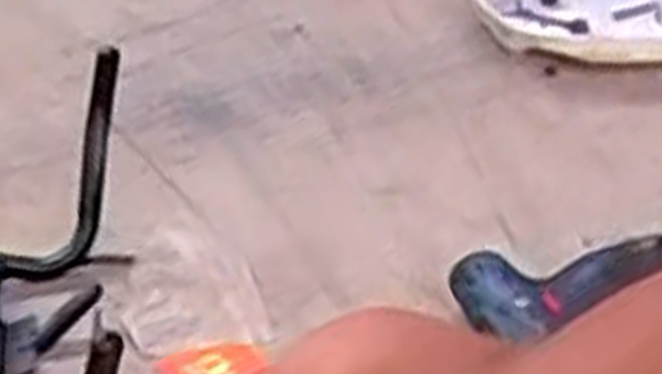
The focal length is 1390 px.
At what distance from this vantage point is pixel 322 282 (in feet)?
3.596

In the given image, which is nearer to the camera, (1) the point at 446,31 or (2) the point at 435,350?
(2) the point at 435,350

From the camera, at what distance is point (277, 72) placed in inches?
55.09

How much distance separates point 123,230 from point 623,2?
0.661 metres

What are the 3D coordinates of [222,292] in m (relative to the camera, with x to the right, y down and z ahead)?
(-0.085, 0.083, 1.096)

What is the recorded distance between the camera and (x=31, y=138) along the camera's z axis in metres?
1.274

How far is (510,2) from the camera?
1.502 meters

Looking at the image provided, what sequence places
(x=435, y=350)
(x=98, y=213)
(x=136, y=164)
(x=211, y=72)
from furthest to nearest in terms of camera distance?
(x=211, y=72) > (x=136, y=164) > (x=98, y=213) > (x=435, y=350)

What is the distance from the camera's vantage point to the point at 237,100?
134.5cm

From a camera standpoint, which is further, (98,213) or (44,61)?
(44,61)

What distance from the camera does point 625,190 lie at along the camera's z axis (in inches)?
48.20

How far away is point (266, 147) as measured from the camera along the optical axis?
1.278 m

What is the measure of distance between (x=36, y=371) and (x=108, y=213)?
0.179 metres

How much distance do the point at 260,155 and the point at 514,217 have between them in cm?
23.8

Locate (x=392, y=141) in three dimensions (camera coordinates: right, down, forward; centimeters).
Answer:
(5.6, -4.2, 129.2)

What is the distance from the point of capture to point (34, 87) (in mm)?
1381

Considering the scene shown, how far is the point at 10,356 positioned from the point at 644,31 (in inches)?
31.01

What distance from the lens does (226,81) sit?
54.22 inches

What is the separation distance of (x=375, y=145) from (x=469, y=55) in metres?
0.208

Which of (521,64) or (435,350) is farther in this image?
(521,64)

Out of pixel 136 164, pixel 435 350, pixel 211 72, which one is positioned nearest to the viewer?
pixel 435 350

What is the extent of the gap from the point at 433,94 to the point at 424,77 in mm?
39

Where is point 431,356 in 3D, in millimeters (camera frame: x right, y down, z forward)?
(28, 47, 393)
